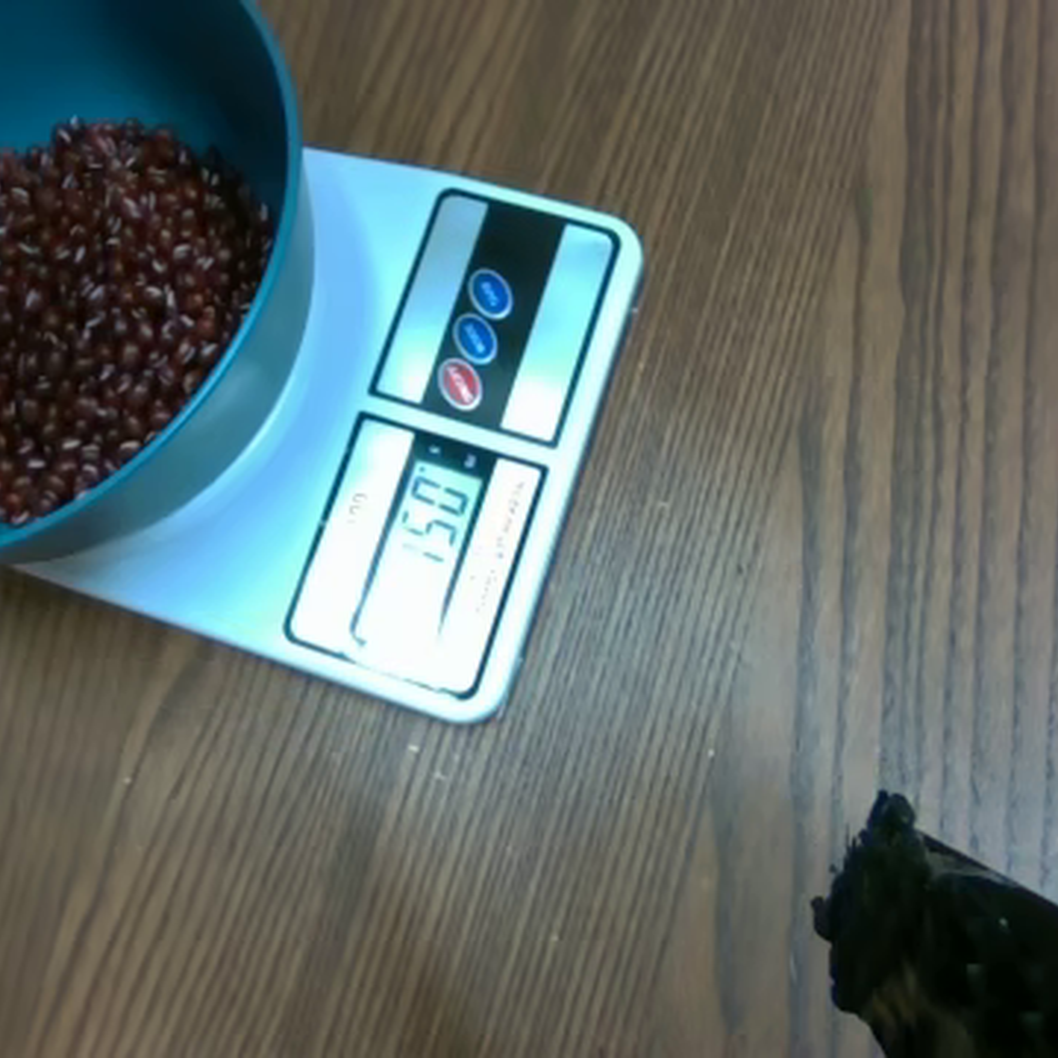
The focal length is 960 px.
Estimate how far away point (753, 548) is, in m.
0.262
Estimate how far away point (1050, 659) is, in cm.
24.0
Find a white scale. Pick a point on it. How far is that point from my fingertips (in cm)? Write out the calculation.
Where the fingertips would meet: pixel (396, 869), depth ≈ 9.5 cm
White scale: pixel (354, 559), depth ≈ 26.6 cm
Ahead = object depth − fingertip depth = 26.6 − 9.5 = 17.1 cm
Right of the fingertips ≈ -1.4 cm
Down from the fingertips ≈ -2.6 cm
Total distance = √(ahead² + right² + down²) = √(17.1² + (-1.4)² + (-2.6)²) = 17.4 cm
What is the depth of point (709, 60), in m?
0.301
